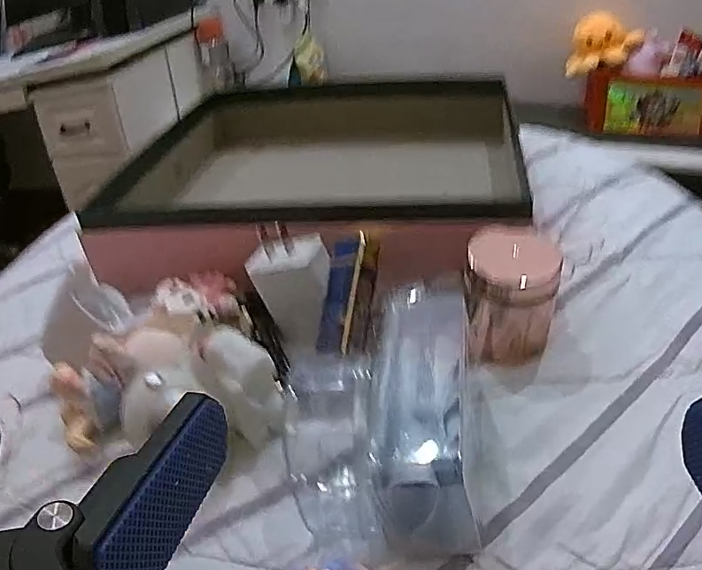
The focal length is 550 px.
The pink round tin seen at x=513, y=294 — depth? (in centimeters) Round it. Looks like 23cm.
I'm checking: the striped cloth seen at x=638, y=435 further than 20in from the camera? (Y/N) N
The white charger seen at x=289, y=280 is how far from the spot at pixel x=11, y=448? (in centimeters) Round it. Straight line: 18cm.
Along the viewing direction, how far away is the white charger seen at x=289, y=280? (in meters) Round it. About 0.27m.
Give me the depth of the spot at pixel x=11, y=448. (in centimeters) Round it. Its depth is about 24cm.
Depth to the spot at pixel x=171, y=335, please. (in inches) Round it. I'd estimate 10in.
